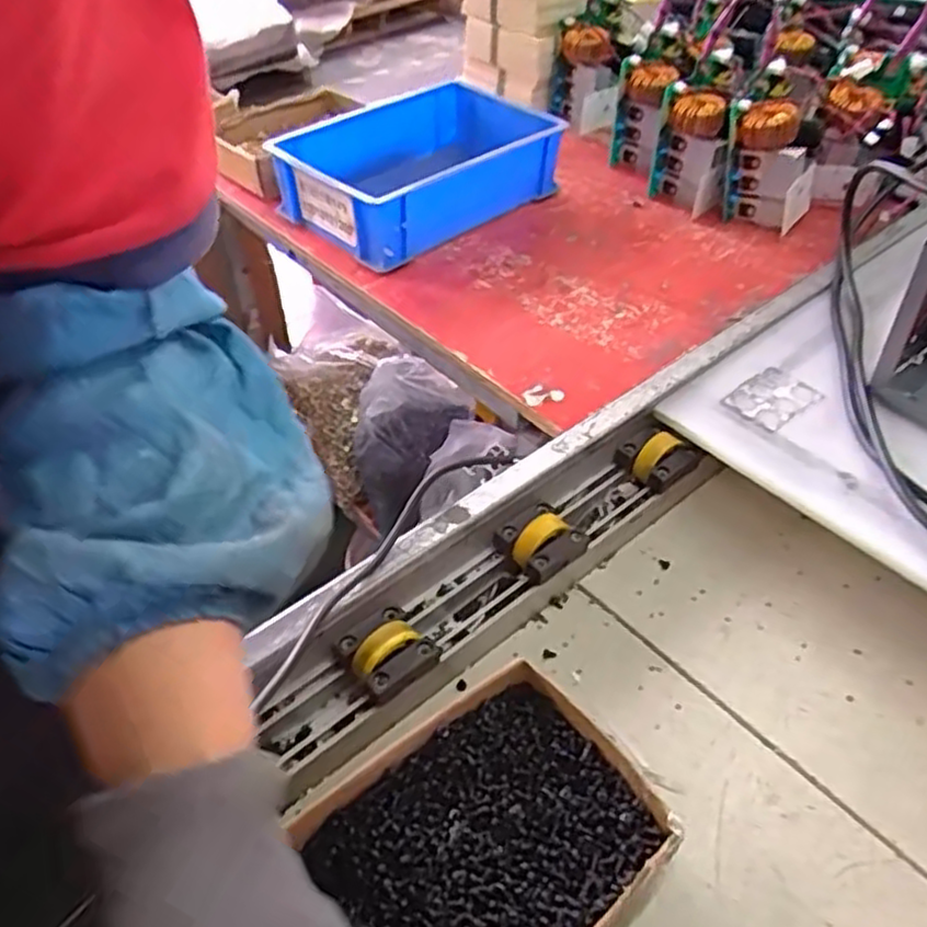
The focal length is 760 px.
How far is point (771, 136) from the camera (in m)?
0.81
